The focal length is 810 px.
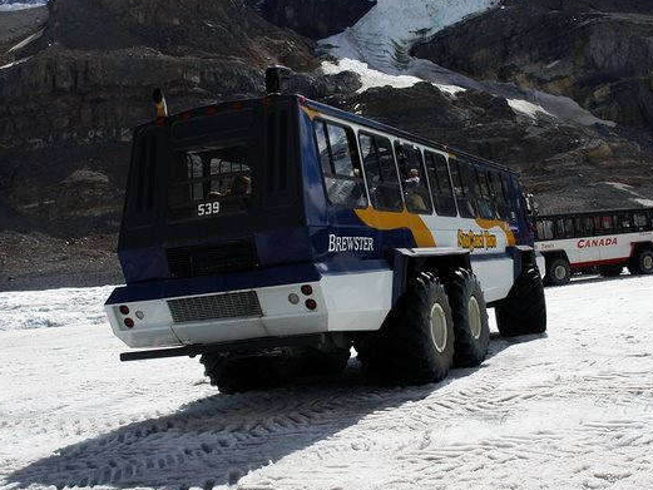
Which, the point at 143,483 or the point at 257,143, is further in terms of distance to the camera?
the point at 257,143

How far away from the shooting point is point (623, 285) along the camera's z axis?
2630 cm

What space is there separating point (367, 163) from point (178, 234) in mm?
2054

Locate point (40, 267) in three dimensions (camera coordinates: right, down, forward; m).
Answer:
(-17.57, 1.36, 52.31)

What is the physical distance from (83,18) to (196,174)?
7729 cm

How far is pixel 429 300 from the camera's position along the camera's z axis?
826 cm

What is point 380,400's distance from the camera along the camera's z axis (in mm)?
7536

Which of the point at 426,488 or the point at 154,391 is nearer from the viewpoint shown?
the point at 426,488

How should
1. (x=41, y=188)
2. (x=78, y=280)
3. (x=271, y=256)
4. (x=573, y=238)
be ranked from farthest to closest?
(x=41, y=188) > (x=78, y=280) > (x=573, y=238) > (x=271, y=256)

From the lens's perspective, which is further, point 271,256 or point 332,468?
point 271,256

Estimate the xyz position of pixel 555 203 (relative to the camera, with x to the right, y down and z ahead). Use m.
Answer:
(16.88, -3.04, 58.08)

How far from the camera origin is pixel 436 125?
71.5m

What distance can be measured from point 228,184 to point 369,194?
56.7 inches

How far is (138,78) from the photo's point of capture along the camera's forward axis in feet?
232

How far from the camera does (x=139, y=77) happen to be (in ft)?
233

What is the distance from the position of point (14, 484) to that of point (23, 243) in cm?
5566

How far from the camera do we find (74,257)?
183 feet

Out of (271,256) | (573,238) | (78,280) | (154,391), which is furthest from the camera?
(78,280)

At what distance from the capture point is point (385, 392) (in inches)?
313

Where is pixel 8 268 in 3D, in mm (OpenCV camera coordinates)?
(-19679, 1447, 52786)

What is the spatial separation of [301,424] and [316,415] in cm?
37

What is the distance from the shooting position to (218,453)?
5931mm

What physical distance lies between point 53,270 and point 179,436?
4642 cm
